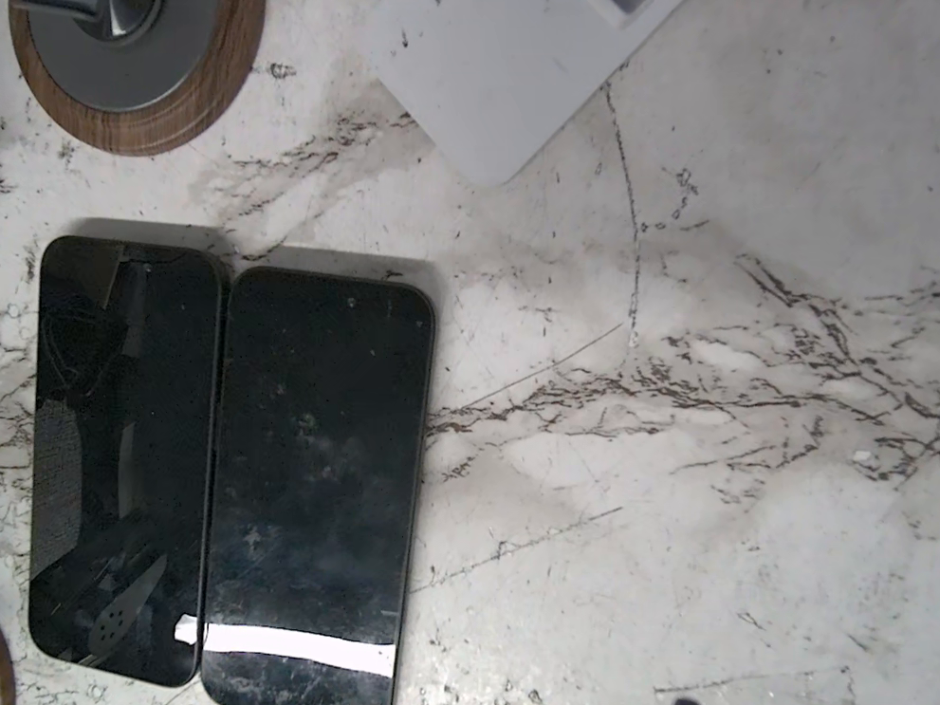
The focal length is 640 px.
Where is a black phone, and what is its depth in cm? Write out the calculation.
Position in the image: (131, 303)
Edge pixels: (104, 669), (135, 243)
Span in the image = √((135 - 104)² + (669 - 243)²) = 427 px
Physical span ≈ 14.6 cm
Depth = focal length · physical span / span in the image = 640 · 14.6 / 427 = 21.9 cm
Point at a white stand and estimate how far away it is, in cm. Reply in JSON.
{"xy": [504, 29], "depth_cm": 19.1}
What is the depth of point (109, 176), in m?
0.228
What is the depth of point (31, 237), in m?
0.236
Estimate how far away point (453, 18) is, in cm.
19.3
